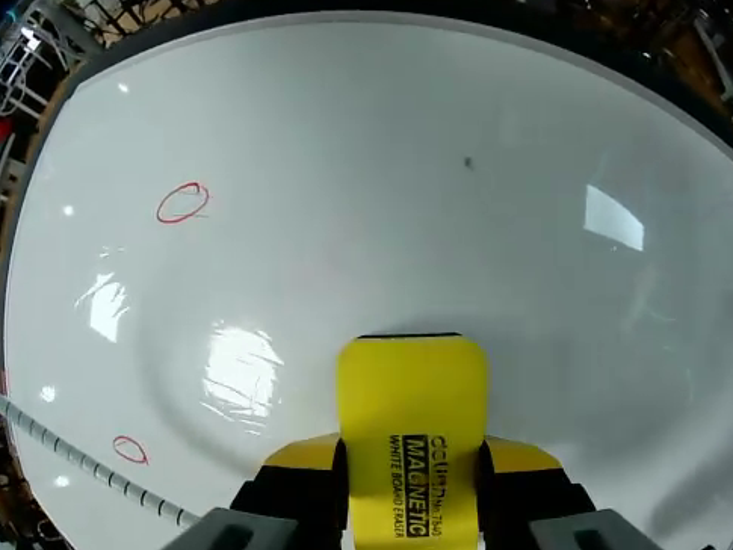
Find the distance between the surface at [478, 496] and the surface at [414, 546].

1.2 inches.

Which one is deeper in the image, the surface at [478, 496] or the surface at [650, 194]?

The surface at [650, 194].

The surface at [575, 247] — depth?

4.7 inches.

Looking at this photo, what's the depth of the surface at [445, 319]?

4.9 inches.

distance camera the surface at [281, 310]

5.4 inches.

